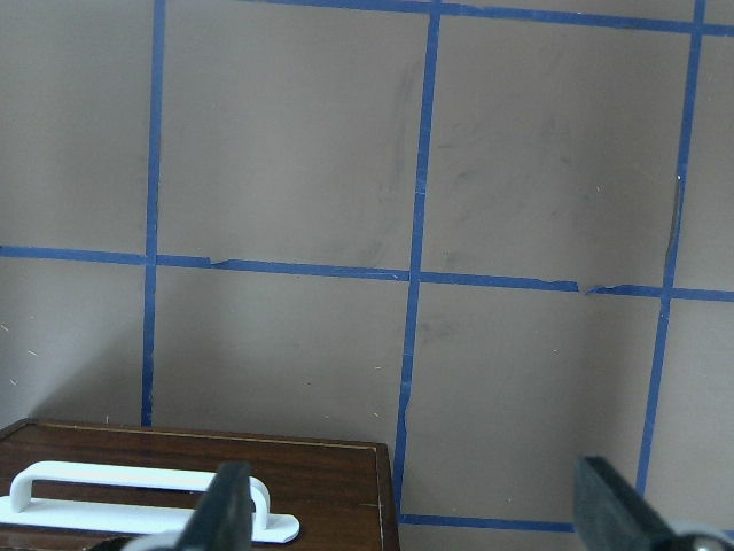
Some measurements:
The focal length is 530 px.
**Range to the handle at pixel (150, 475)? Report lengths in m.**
Around 0.357 meters

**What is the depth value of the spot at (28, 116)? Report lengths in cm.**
Around 47.4 centimeters

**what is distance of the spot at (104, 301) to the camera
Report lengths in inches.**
Around 19.4 inches

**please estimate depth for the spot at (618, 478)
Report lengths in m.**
Around 0.132 meters

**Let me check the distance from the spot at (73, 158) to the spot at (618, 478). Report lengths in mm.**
Around 505 millimeters

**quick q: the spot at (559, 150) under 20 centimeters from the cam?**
Nope

